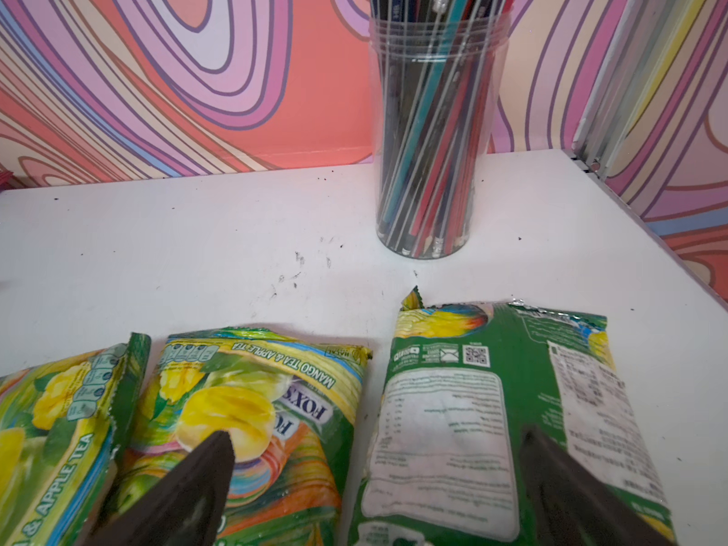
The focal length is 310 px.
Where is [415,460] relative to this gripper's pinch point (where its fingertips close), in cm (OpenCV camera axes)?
(2.0, 2.1, 2.9)

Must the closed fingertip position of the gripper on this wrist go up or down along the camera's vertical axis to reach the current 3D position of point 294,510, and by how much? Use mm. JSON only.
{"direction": "down", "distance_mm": 42}

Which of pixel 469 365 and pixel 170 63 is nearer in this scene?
pixel 469 365

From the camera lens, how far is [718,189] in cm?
26.1

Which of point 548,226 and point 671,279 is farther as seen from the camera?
point 548,226

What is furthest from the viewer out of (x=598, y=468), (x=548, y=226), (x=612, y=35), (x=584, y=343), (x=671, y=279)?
(x=612, y=35)

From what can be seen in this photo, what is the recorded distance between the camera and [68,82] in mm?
353

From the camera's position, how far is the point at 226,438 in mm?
95

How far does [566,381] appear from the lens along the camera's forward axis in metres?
0.14

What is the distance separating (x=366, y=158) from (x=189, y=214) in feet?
0.72

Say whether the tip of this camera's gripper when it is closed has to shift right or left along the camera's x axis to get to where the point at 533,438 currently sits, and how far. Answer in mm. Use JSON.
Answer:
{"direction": "right", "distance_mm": 49}

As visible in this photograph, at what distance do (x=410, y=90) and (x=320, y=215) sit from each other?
155 millimetres

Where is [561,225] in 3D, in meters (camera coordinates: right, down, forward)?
(0.179, -0.040, 0.272)

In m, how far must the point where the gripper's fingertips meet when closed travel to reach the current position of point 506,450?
0.06

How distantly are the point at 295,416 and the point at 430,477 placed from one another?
0.222 ft

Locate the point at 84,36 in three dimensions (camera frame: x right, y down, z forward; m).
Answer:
(-0.293, -0.234, 0.327)

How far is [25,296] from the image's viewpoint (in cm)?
26.1

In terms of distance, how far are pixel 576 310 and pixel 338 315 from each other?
0.522ft

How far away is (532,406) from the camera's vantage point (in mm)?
129

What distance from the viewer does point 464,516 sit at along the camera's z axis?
10.4cm

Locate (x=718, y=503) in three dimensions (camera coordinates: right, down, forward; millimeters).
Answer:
(164, 99, 138)

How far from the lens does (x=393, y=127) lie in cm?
20.5

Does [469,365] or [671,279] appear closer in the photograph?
[469,365]

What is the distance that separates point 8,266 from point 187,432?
0.29m

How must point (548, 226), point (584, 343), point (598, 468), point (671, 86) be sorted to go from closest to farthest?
point (598, 468)
point (584, 343)
point (548, 226)
point (671, 86)

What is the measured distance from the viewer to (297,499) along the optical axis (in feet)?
0.42

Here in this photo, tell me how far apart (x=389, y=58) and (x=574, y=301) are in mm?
197
